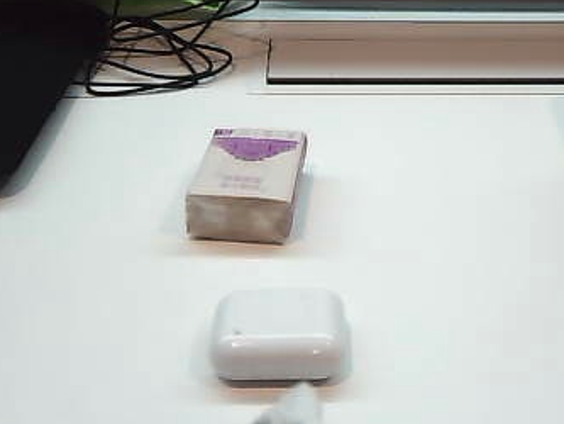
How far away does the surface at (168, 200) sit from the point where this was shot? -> roughly 431 millimetres
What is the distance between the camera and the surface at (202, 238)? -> roughly 401 millimetres
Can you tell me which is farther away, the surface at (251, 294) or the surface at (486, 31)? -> the surface at (486, 31)
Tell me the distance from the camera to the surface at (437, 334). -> roughly 337 millimetres
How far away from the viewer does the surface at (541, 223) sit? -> roughly 404 millimetres
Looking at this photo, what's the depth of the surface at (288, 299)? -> roughly 326 millimetres
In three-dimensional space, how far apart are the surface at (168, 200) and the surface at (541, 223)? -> roughly 203 millimetres
